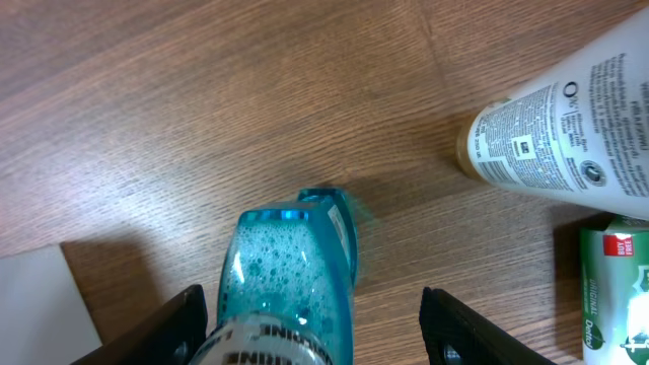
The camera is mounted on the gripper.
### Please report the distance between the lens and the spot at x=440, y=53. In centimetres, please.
20.6 cm

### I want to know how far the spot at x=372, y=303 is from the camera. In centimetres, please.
21.7 cm

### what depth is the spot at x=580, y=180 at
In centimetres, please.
10.3 cm

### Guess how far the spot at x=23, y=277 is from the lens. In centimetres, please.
20.8 cm

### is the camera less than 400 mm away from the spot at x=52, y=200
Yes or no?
Yes

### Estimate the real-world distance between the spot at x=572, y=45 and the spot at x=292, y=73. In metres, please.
0.172 m

